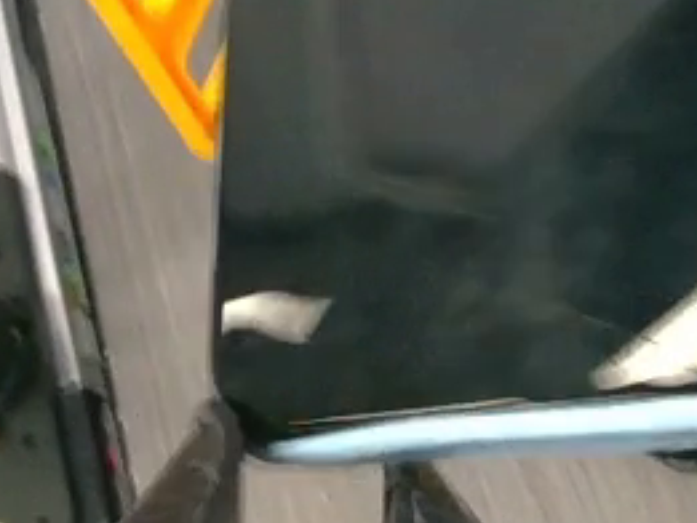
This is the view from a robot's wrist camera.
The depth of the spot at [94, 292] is 54 cm.
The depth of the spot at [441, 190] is 12 cm.
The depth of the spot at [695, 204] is 10 cm.
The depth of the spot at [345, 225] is 13 cm.
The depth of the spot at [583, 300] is 11 cm.
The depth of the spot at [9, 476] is 50 cm.
